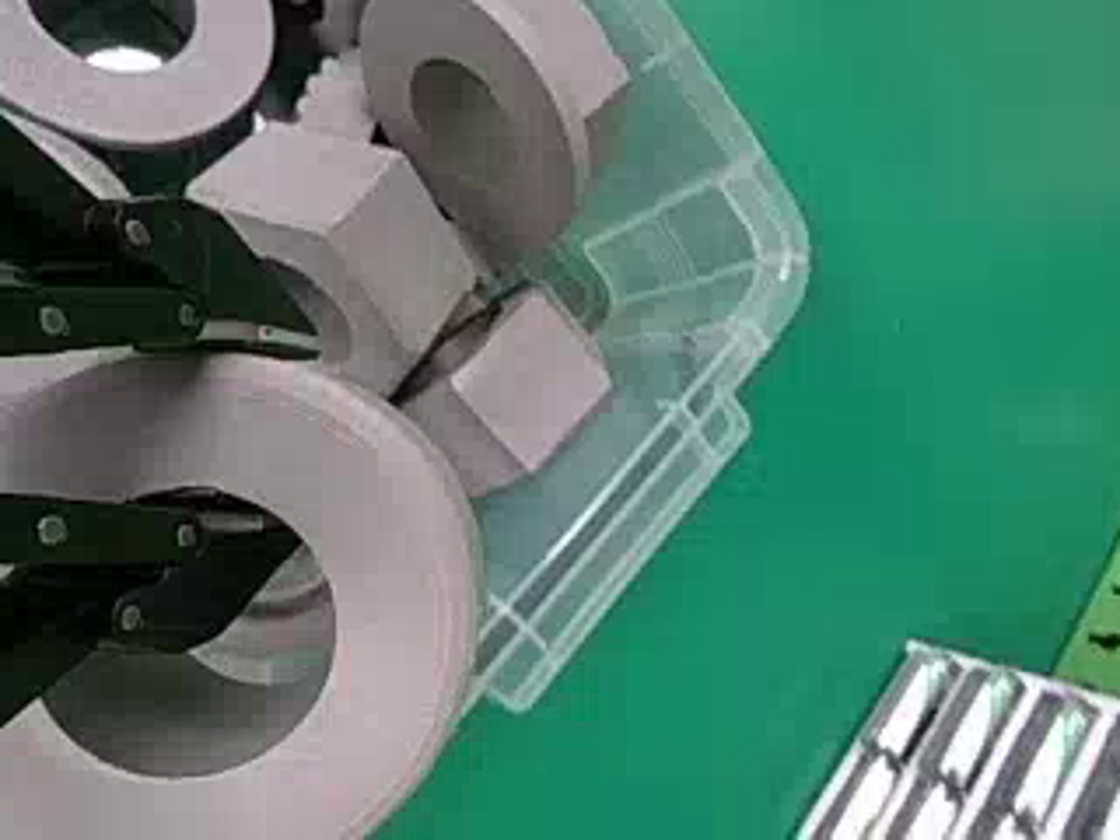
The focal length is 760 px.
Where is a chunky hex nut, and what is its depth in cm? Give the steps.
Pixel: (323, 201)
Endpoints: (263, 135), (432, 344)
Apparent span = √((432 - 263)² + (344 - 135)²) = 269 px
Real span ≈ 8.9 cm
Depth = focal length · real span / apparent span = 760 · 8.9 / 269 = 25.1 cm
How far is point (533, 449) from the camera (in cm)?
28.9
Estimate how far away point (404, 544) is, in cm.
13.4
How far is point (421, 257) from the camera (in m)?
0.252
